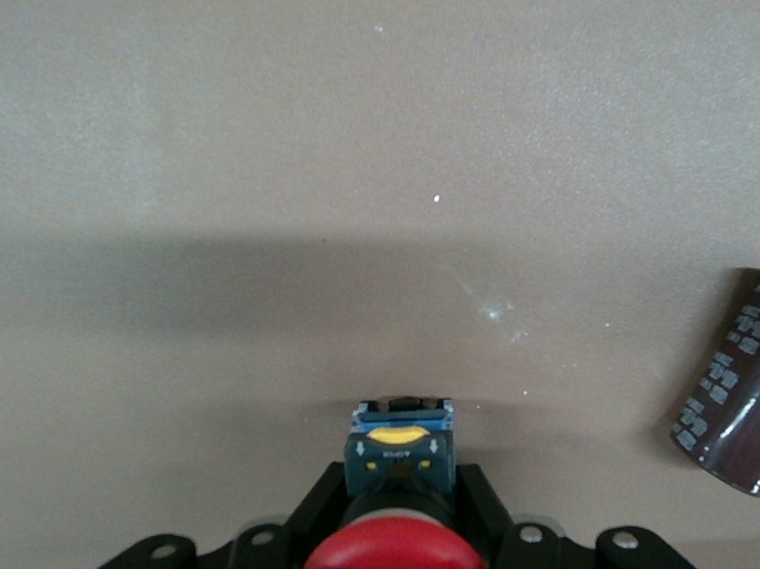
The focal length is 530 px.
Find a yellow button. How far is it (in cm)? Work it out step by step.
Position in the image: (385, 434)
Edges: (370, 437), (428, 434)
Size in the image = √((428 − 370)² + (437 − 434)²) = 58 px
Physical size ≈ 1.5 cm
Distance = focal length × physical size ÷ size in the image = 530 × 1.5 ÷ 58 = 13.7 cm
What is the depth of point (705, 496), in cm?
17.6
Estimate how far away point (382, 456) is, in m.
0.135
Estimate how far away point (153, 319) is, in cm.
16.6
